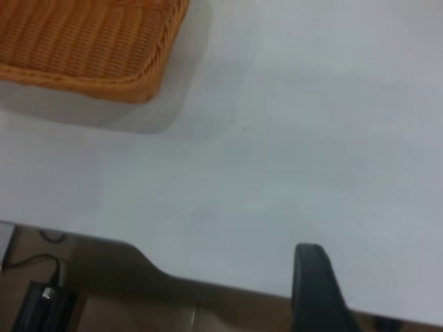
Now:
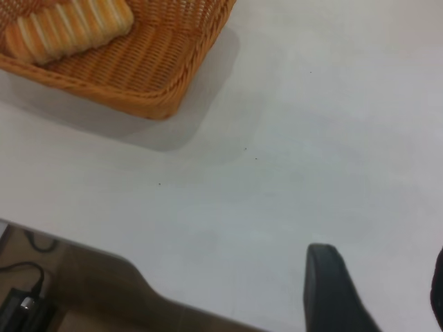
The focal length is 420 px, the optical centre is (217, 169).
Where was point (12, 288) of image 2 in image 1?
[31, 281]
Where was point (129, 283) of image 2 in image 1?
[143, 261]
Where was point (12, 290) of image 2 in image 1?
[31, 282]
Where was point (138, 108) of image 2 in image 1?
[117, 94]
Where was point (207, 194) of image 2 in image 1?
[199, 169]
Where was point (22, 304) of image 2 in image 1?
[43, 295]
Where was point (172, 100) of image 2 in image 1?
[149, 81]
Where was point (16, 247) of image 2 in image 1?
[29, 242]
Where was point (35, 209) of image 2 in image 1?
[33, 207]
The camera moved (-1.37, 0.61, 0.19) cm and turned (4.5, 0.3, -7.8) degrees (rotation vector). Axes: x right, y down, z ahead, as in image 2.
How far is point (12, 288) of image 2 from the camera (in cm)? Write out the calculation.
In image 1: (31, 281)
Lens distortion: small
With the camera's turn undone = (31, 281) rotated by (-4.5, -0.3, 7.8) degrees = (8, 290)
Disparity in x = 8 − 12 = -4 px, too small to triangulate
Depth by eye ≈ 118.7 cm
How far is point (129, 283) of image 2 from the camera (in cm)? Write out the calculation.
In image 1: (143, 261)
Lens distortion: small
With the camera's turn undone = (143, 261) rotated by (-4.5, -0.3, 7.8) degrees = (125, 285)
Disparity in x = 125 − 129 = -4 px, too small to triangulate
Depth by eye ≈ 122.8 cm
